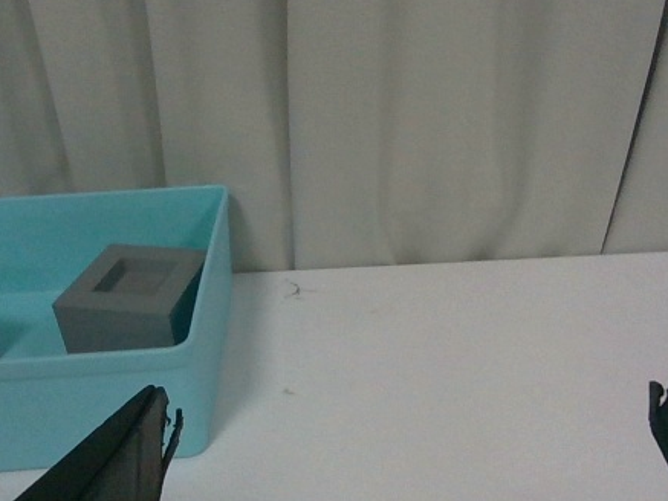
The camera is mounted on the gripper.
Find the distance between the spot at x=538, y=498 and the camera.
39.2 centimeters

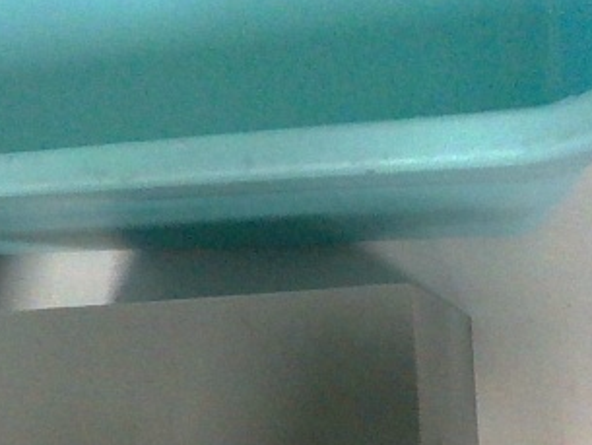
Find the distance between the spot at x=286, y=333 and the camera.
8.7 centimeters

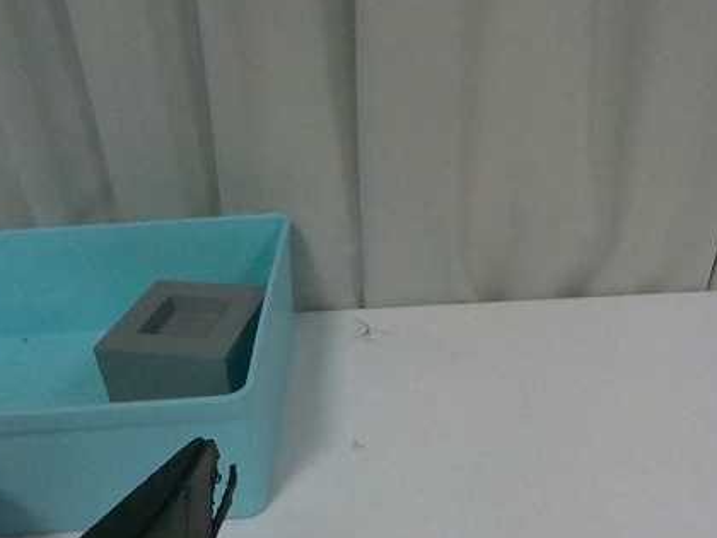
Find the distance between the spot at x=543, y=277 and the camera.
62.2 centimeters

